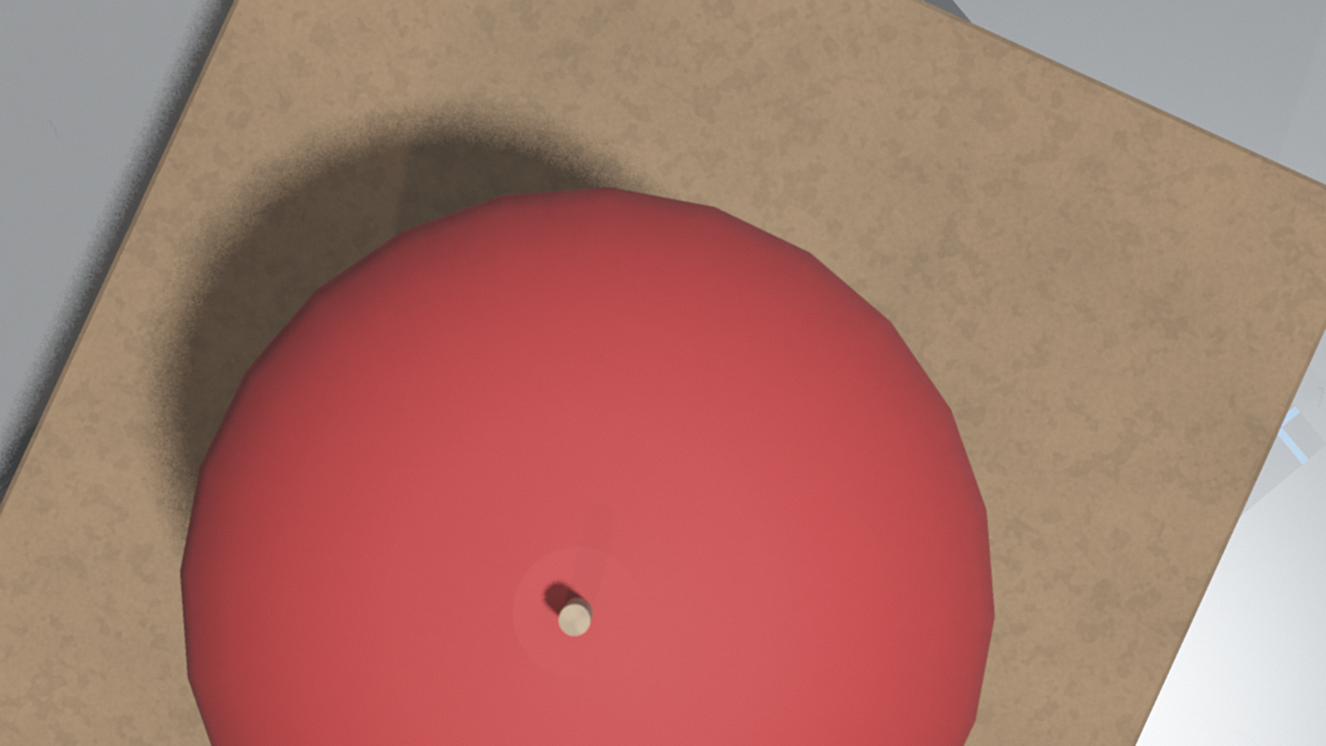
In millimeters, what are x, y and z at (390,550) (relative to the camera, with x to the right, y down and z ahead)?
(-23, 15, 255)

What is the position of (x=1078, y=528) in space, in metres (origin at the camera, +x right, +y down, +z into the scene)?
(0.059, 0.022, 0.433)

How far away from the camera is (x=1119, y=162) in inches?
17.07

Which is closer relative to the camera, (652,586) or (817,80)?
(652,586)

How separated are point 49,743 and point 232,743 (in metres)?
0.170

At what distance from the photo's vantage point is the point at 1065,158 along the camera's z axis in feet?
1.423

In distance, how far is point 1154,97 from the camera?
1.755ft

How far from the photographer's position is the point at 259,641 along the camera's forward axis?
26.3 cm

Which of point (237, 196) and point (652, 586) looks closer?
point (652, 586)

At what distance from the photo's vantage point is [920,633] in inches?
10.40

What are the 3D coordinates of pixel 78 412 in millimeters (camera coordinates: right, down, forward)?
(-83, 6, 433)

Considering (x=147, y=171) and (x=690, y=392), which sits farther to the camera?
(x=147, y=171)

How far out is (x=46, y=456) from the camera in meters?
0.433

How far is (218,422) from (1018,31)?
0.175 metres

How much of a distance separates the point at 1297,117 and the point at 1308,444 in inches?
2.35

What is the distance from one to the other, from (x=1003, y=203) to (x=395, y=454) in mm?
192

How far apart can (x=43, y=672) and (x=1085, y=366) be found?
0.154m

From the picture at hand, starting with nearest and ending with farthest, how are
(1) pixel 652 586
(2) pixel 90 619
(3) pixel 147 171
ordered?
(1) pixel 652 586
(2) pixel 90 619
(3) pixel 147 171

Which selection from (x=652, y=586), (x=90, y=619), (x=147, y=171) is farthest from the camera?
(x=147, y=171)

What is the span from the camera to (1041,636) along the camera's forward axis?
1.418 ft

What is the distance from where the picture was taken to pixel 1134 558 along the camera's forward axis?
1.419 feet

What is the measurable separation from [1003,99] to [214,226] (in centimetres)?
11.4

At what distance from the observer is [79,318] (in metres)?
0.534
